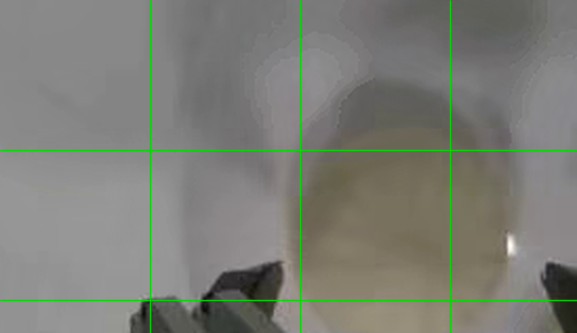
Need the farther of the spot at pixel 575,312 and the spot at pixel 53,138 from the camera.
The spot at pixel 53,138
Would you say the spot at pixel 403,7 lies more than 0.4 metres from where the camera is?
Nope
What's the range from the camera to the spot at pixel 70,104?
0.284 metres
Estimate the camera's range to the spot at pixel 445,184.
0.264 metres
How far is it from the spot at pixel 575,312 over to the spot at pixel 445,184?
0.081 metres
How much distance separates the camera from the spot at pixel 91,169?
0.287 metres
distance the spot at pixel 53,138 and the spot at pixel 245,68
0.086 metres
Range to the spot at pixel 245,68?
0.255 metres
